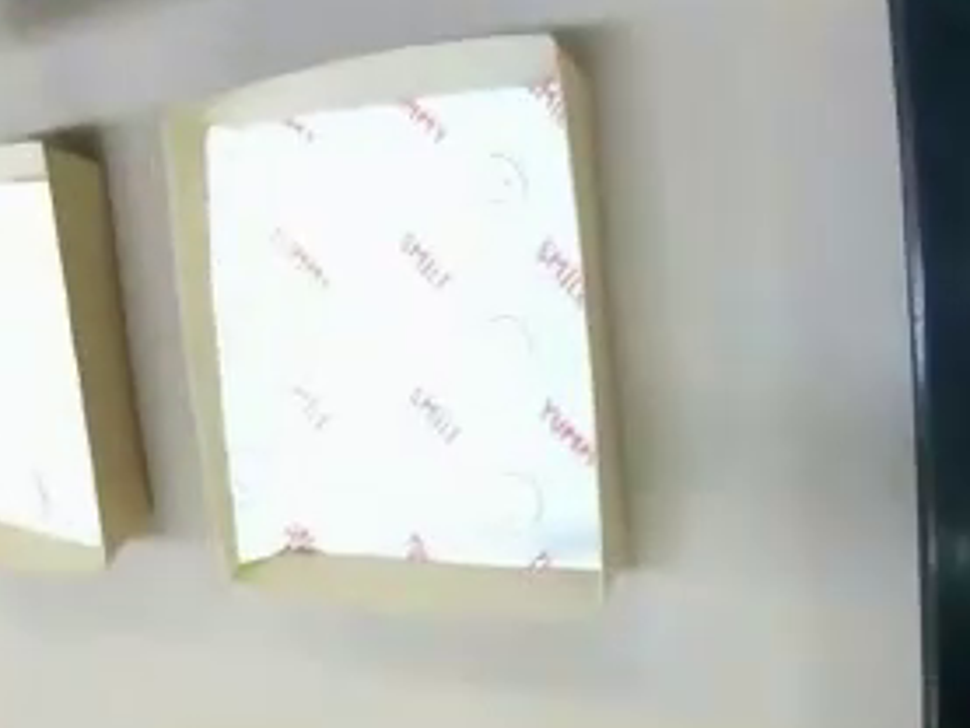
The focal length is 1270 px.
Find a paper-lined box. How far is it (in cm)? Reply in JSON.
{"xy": [379, 211], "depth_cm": 35.2}
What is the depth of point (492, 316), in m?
0.34
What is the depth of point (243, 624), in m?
0.42
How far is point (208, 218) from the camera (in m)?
0.38
